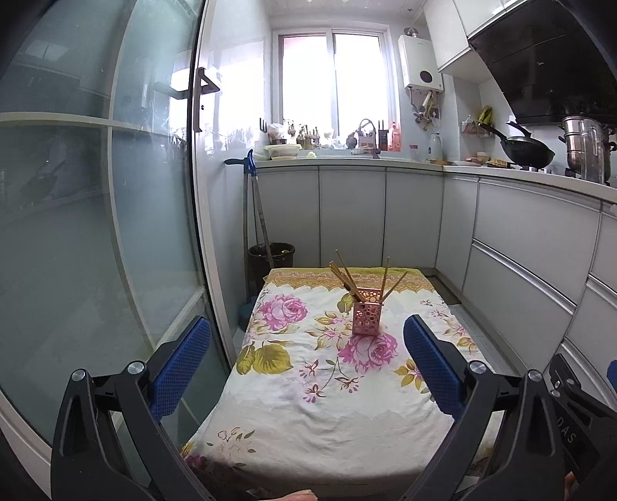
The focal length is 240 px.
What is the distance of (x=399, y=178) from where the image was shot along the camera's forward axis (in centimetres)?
132.7

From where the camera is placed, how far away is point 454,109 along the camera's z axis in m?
1.364

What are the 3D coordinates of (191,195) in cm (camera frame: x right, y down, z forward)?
(-27.1, -13.1, 49.1)

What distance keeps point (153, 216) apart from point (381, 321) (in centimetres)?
60.8

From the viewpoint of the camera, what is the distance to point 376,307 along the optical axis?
0.541 metres

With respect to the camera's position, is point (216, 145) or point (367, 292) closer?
point (367, 292)

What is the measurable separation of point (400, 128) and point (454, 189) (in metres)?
0.859

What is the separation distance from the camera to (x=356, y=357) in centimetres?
49.9

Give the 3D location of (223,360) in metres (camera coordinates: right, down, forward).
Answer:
(-0.261, 0.332, 0.639)

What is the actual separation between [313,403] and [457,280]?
1.197 m

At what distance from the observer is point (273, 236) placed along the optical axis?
148.4 cm

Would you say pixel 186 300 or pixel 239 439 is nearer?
pixel 239 439

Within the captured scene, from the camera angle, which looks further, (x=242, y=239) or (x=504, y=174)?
(x=242, y=239)

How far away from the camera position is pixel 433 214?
1384mm

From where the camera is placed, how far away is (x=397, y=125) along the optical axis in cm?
172.5

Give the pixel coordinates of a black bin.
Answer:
[277, 253]

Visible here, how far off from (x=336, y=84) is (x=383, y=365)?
7.072 ft

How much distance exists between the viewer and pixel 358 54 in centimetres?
161.4
